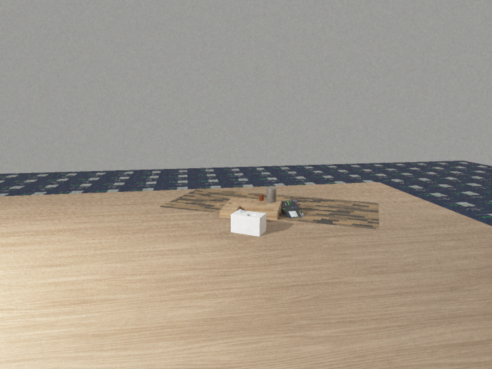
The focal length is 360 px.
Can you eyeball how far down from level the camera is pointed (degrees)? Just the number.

12

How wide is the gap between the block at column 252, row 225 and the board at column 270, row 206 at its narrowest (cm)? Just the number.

6.2

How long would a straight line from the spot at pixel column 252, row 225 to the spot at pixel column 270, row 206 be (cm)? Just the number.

17.4

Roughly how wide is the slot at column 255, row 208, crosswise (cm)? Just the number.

4.9

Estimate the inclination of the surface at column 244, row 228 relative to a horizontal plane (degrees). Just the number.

90

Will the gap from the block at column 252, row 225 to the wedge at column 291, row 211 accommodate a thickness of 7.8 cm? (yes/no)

yes

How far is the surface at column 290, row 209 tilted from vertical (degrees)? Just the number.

59

